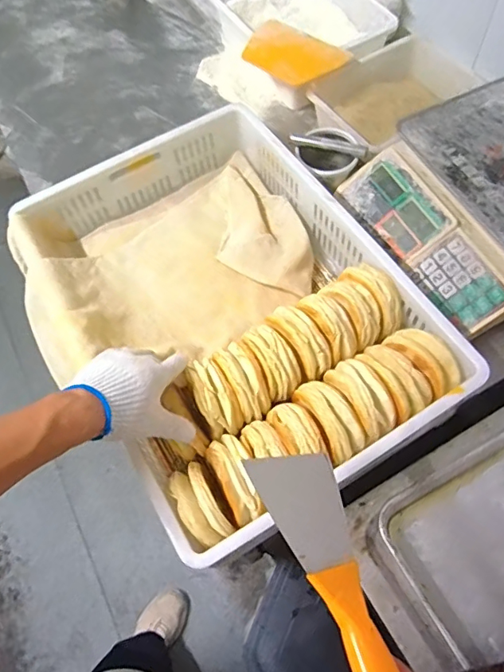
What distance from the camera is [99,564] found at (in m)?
1.38

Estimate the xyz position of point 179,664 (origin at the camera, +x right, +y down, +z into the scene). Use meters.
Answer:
(-0.184, 0.835, 1.210)

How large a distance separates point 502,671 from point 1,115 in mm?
1322

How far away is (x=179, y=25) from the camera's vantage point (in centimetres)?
124.0

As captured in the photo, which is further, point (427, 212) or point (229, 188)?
point (229, 188)

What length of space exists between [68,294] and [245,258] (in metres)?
0.27

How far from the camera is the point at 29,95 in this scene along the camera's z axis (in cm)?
112.9

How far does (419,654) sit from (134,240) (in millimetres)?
723

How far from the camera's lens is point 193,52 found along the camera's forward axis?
116.6 centimetres

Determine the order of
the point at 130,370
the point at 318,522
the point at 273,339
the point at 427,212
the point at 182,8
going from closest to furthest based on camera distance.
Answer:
the point at 318,522, the point at 130,370, the point at 273,339, the point at 427,212, the point at 182,8

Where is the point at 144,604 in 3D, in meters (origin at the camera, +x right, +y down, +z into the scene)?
(-0.293, 0.734, 1.309)

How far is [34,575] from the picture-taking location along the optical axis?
137.8 cm

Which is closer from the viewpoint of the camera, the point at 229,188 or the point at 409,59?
the point at 229,188

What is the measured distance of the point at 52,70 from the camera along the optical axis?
3.831 ft

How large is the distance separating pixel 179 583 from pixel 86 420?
3.410ft

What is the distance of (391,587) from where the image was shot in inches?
23.68

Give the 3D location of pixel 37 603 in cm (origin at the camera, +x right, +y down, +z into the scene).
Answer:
(-59.8, 74.7, 134.4)

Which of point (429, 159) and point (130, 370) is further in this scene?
point (429, 159)

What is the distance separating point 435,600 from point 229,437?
1.082 ft

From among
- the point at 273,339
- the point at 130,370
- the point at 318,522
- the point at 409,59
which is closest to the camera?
the point at 318,522

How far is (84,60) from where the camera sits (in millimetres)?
1172

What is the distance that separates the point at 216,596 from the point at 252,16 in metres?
1.45

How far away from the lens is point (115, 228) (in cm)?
85.3
